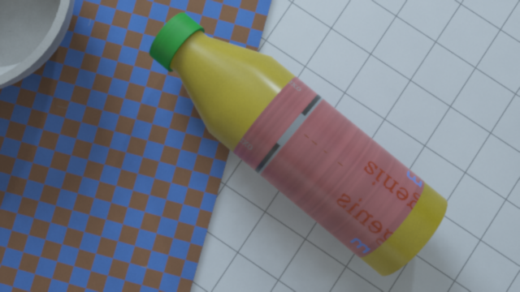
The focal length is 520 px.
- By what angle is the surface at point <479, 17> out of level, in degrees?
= 0
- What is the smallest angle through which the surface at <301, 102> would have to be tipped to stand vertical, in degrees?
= 59
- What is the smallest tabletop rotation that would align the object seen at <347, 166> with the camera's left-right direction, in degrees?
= 40
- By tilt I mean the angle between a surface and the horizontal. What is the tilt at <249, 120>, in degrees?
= 22
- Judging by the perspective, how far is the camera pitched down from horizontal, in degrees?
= 85
